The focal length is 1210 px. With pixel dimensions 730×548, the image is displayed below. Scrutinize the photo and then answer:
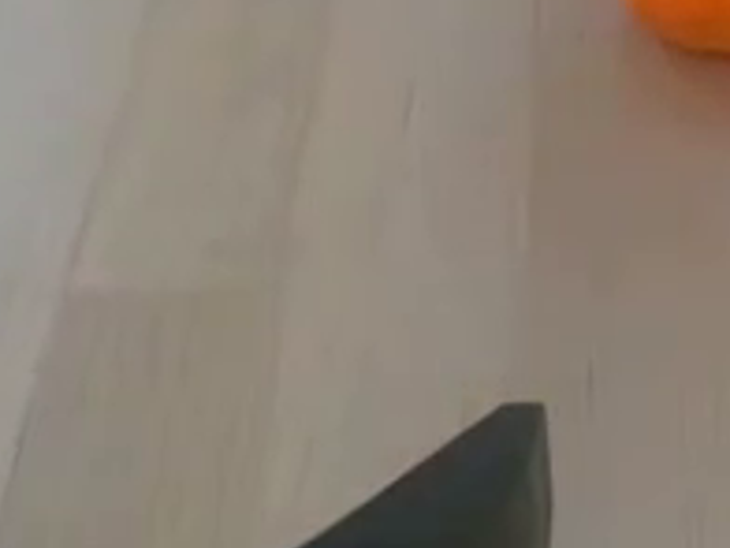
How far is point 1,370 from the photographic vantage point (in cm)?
25.9

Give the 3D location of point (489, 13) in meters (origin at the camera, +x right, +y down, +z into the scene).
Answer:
(0.030, -0.062, 0.291)

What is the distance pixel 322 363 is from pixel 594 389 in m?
0.05

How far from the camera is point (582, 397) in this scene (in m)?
0.23

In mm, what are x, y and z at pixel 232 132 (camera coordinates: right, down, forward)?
(-27, -31, 284)

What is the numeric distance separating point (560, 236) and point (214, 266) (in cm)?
7.1

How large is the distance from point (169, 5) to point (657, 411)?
0.17 metres

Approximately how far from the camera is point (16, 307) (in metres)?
0.27

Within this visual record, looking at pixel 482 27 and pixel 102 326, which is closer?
pixel 102 326

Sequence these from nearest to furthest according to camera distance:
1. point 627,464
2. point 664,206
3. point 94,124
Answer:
1. point 627,464
2. point 664,206
3. point 94,124

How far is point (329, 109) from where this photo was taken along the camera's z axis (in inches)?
11.11

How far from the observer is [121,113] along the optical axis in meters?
0.30

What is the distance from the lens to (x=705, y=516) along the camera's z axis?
8.06 inches

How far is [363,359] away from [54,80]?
0.374ft

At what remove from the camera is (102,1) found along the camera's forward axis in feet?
1.05

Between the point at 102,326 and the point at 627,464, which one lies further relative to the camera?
the point at 102,326

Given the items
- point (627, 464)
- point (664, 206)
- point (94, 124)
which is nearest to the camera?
point (627, 464)

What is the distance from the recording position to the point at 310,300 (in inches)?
9.92

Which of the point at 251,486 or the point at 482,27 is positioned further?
the point at 482,27

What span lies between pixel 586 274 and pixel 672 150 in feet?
0.12

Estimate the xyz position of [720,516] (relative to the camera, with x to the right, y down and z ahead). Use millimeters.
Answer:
(62, 42, 204)

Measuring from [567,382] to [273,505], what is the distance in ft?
0.19

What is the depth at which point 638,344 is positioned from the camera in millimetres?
228
